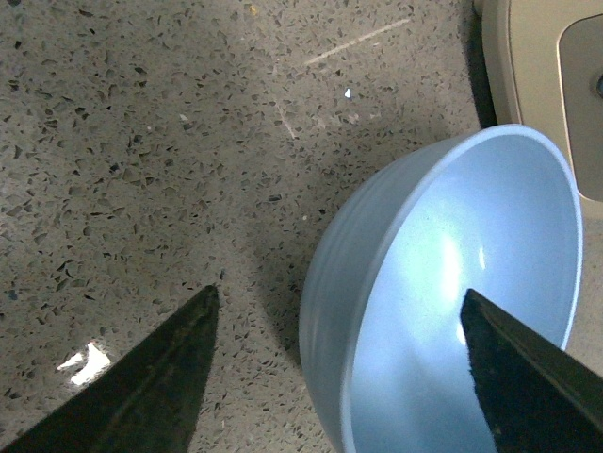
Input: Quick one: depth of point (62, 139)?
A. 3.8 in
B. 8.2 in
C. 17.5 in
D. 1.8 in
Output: A. 3.8 in
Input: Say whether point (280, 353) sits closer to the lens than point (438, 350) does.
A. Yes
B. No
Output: A. Yes
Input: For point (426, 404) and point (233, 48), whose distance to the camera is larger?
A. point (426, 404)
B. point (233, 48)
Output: A. point (426, 404)
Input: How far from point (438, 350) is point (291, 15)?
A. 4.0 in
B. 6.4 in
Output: B. 6.4 in
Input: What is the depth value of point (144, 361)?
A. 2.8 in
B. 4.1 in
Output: A. 2.8 in
